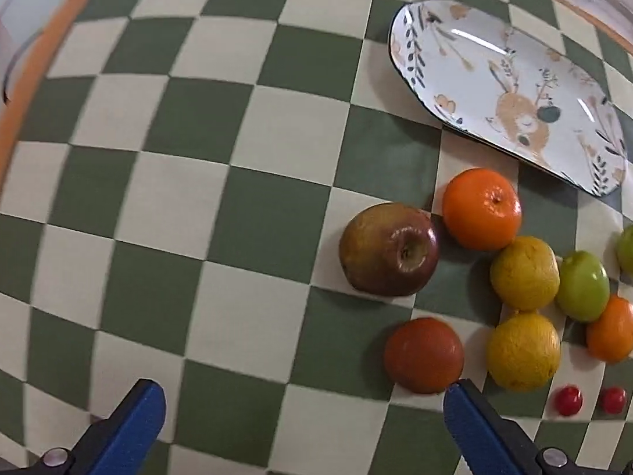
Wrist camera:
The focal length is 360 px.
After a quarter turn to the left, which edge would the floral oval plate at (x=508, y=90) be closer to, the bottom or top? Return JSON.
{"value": "top"}
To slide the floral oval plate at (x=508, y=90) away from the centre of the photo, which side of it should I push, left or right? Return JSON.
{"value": "left"}
